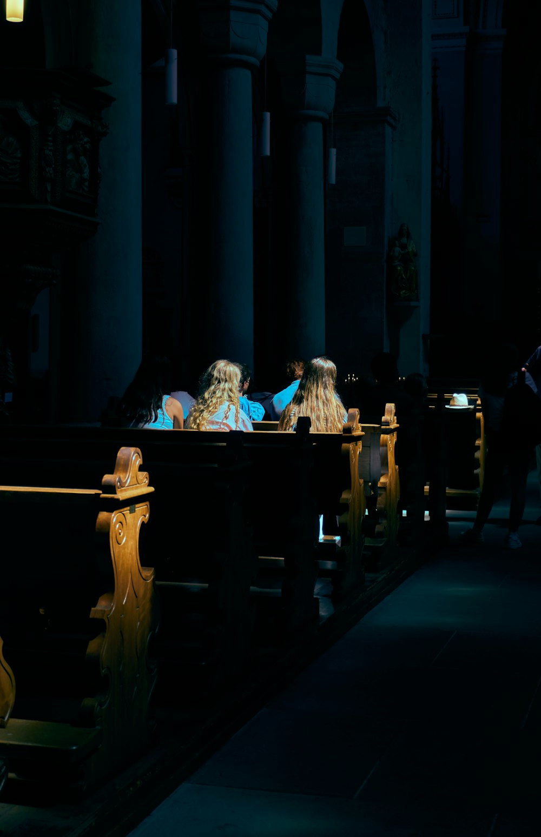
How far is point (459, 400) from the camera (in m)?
11.117
